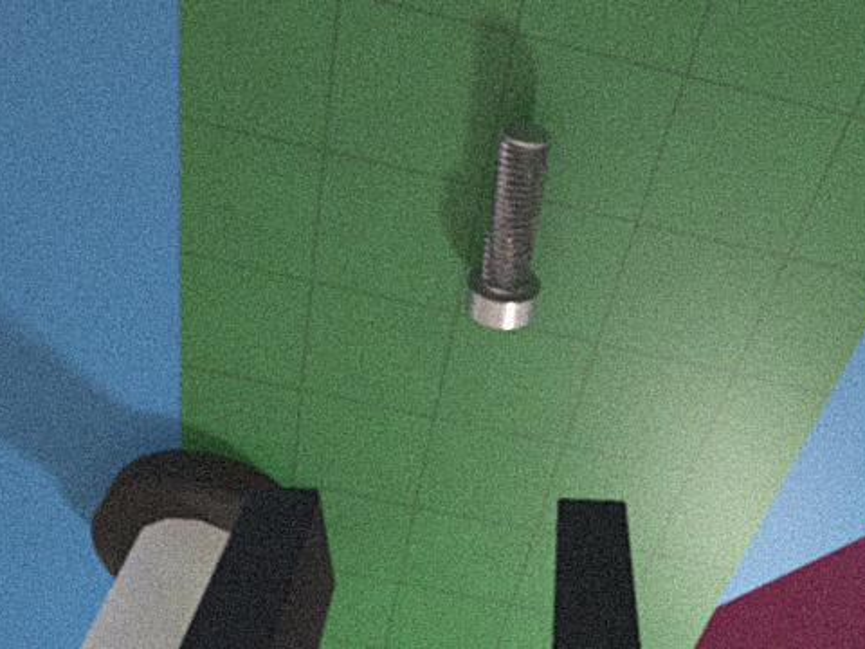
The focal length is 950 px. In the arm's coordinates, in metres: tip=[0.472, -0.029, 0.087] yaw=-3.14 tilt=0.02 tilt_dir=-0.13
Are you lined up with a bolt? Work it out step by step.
Bolt: pixel (510, 231)
Where the gripper would land: (529, 74)
Offset right in the picture ≈ -0.004 m
Offset up in the picture ≈ -0.044 m
Picture right, in the arm's axes = (cos(yaw), sin(yaw)) = (cos(-3.14), sin(-3.14)) = (-1.000, -0.002)
Picture up, in the arm's axes = (-sin(yaw), cos(yaw)) = (0.002, -1.000)
Move = offset right × picture right + offset up × picture up = -0.004 × (-1.000, -0.002) + (-0.044) × (0.002, -1.000) = (0.004, 0.044) m
Target = tip + move = (0.472, -0.029) + (0.004, 0.044) = (0.476, 0.015) m
Distance to move = √(0.004² + 0.044²) = 0.044 m
Lined up (within 0.02 m)? 0.044 ≥ 0.02, so no
